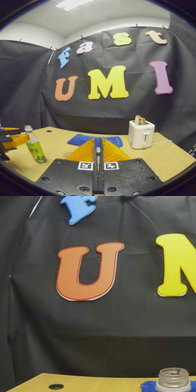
What's the distance from my viewpoint to pixel x=2, y=349 in m?
I'd estimate 0.647 m.
Given pixel x=28, y=223 and pixel x=96, y=280, return the one farther from the camera.
It's pixel x=28, y=223.
depth of pixel x=23, y=255
[m]
Approximately 0.785 m.
how far away is pixel x=74, y=226 from the camera in this shot
[m]
Pixel x=74, y=226 sits about 0.772 m away.
Pixel x=59, y=367 — depth in m?
Somewhere near 0.643 m.
